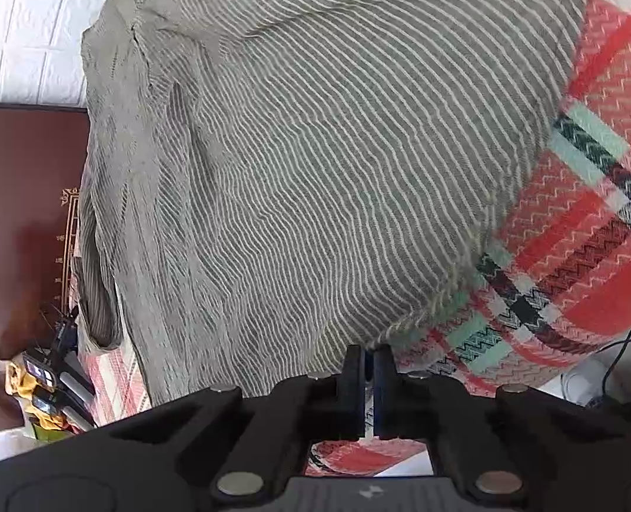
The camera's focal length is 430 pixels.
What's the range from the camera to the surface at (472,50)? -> 126 millimetres
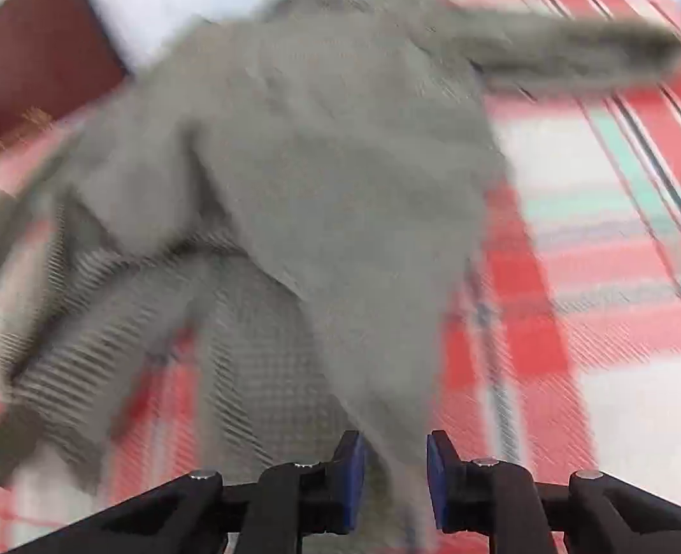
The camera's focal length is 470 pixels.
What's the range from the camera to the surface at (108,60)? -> 560 millimetres
